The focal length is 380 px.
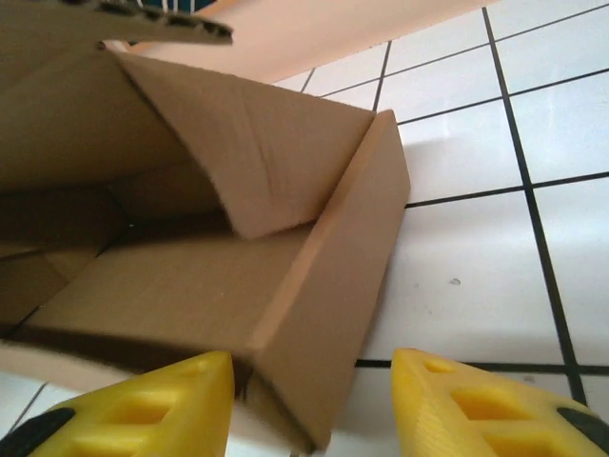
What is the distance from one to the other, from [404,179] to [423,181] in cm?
1.9

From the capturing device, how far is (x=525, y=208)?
0.186 m

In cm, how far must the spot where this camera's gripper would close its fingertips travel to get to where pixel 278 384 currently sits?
1.5

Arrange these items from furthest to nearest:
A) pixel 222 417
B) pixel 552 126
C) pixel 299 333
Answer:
pixel 552 126
pixel 299 333
pixel 222 417

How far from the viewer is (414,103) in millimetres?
309

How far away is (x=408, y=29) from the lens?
445 mm

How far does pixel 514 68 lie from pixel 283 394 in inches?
11.67

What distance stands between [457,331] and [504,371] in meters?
0.024

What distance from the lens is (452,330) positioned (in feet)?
0.517

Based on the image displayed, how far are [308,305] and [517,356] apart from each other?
0.085m

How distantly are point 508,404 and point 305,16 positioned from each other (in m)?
0.513

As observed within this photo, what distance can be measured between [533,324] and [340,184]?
3.69 inches

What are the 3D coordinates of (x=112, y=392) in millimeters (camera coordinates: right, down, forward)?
(-36, 30, 70)

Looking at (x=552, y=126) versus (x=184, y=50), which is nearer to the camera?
(x=552, y=126)

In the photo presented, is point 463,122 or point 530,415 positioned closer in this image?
point 530,415

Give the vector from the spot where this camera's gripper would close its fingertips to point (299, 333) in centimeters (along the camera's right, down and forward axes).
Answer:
(-0.4, -0.4, 1.9)

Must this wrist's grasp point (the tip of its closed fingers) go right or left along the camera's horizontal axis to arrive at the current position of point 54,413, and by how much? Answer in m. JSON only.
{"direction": "left", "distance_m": 0.045}

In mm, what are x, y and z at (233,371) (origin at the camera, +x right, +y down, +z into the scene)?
(-18, 36, 98)

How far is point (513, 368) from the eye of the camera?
137 millimetres

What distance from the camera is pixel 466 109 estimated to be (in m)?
0.270

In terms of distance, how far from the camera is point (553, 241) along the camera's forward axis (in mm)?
167

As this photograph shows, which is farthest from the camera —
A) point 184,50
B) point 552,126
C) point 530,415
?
point 184,50

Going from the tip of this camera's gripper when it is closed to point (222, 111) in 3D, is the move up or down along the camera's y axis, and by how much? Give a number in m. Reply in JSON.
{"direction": "up", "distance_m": 0.069}

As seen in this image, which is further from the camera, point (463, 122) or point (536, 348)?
point (463, 122)

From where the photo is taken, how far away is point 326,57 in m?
0.500

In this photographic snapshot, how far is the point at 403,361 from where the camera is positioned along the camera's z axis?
3.29 inches

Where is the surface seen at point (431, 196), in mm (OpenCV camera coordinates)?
(75, -21, 221)
